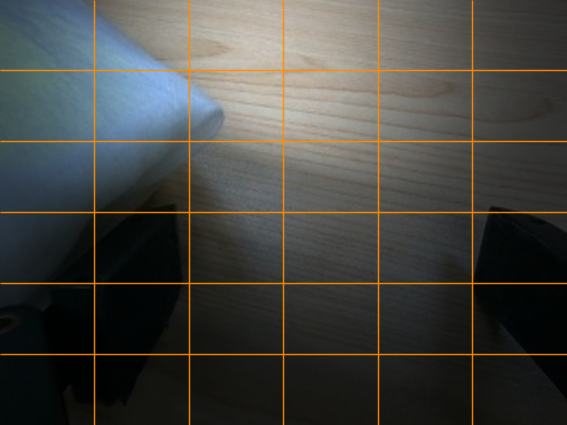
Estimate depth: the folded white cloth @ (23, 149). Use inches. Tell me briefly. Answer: The folded white cloth @ (23, 149) sits 2.6 in from the camera.
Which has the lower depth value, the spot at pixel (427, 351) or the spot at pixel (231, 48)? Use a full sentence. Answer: Of the two, the spot at pixel (427, 351) and the spot at pixel (231, 48), the one nearest the camera is the spot at pixel (427, 351).
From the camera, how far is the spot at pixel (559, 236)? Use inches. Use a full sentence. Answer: The estimated depth of the spot at pixel (559, 236) from the camera is 2.9 in.
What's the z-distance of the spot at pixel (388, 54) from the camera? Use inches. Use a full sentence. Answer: The range from the camera to the spot at pixel (388, 54) is 5.6 in.
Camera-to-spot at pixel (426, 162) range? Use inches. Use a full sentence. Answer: In this image, the depth of the spot at pixel (426, 162) is roughly 4.7 in.
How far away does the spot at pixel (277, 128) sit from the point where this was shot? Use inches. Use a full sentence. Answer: The camera sees the spot at pixel (277, 128) at a depth of 5.0 in.
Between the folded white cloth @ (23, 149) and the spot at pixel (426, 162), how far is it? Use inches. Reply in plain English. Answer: Straight-line distance, the spot at pixel (426, 162) to the folded white cloth @ (23, 149): 4.1 in.
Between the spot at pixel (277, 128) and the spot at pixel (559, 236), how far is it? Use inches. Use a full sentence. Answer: The direct distance between the spot at pixel (559, 236) and the spot at pixel (277, 128) works out to 3.3 in.
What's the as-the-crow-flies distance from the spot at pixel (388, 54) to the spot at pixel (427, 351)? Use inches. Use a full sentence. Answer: The real-world distance between the spot at pixel (388, 54) and the spot at pixel (427, 351) is approximately 4.2 in.
